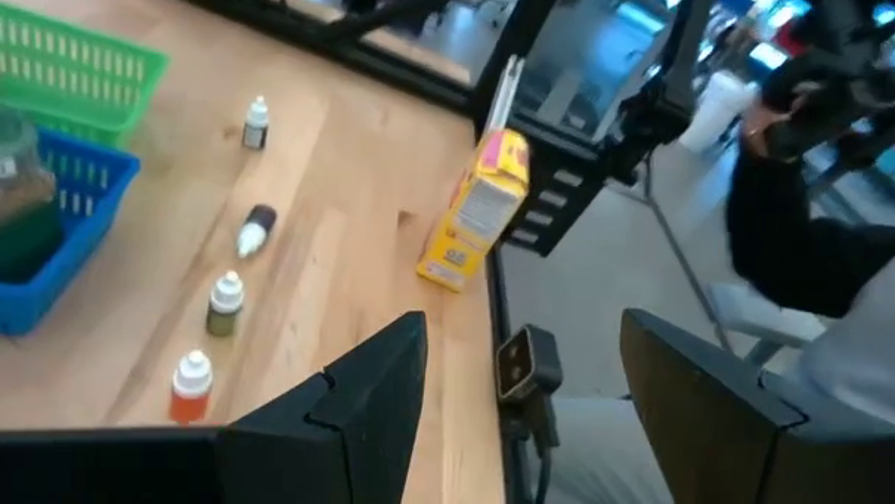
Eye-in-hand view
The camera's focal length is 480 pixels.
### how much further does the gripper need to advance to be level with the green tray located at (80, 77)
Report lengths in mm. Leave out the unit.
287

### With depth held fixed, what translation aligns the gripper with the green tray located at (80, 77) in mm? Leave out the unit. Count right and up as positive.
-316, 51

